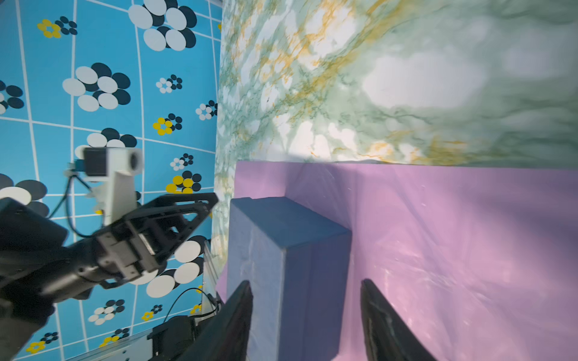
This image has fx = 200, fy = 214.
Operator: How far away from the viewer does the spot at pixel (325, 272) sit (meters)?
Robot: It's about 0.173 meters away.
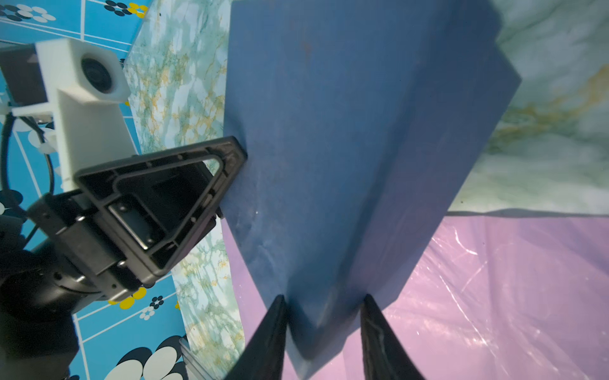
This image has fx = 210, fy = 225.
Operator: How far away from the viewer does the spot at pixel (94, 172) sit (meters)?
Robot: It's about 0.107 meters away.
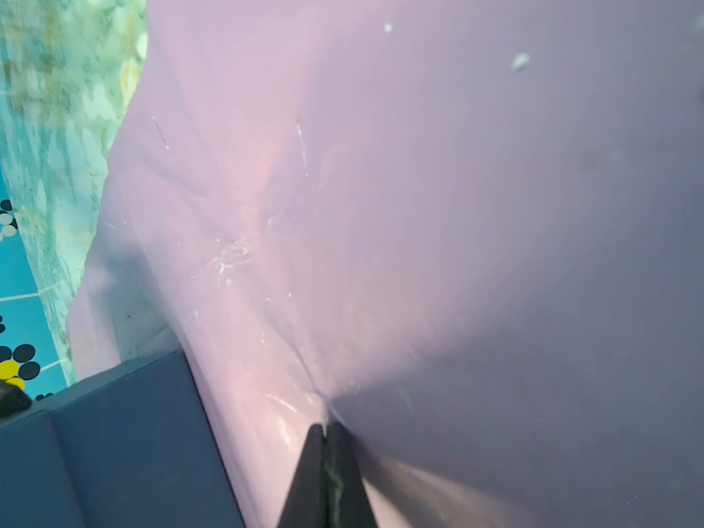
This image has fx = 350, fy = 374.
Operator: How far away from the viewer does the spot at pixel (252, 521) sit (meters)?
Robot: It's about 0.152 meters away.
